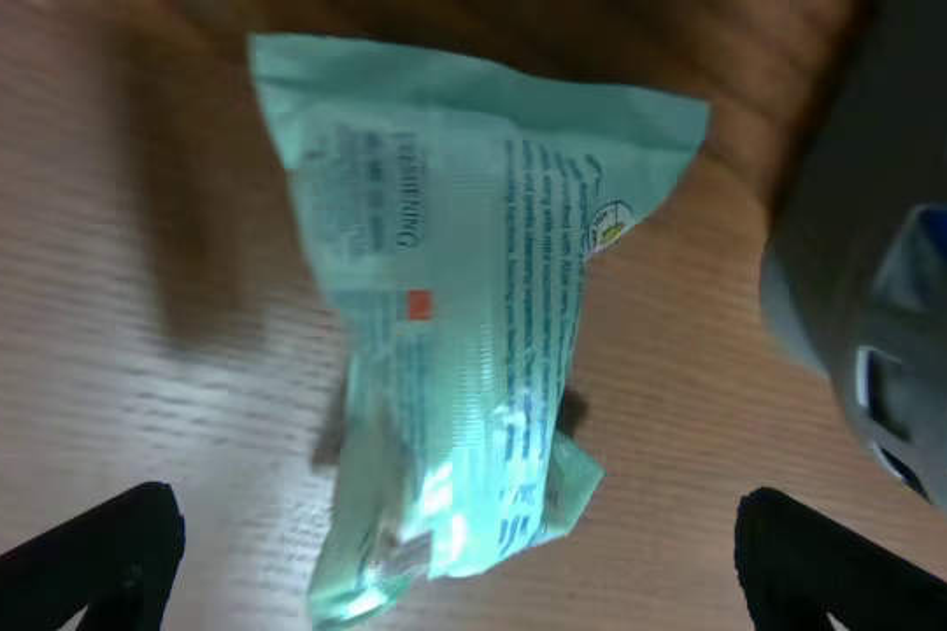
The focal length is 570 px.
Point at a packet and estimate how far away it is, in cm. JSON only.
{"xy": [474, 169], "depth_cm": 9.6}
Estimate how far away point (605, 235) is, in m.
0.105
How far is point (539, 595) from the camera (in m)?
0.185
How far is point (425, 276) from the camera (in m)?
0.098
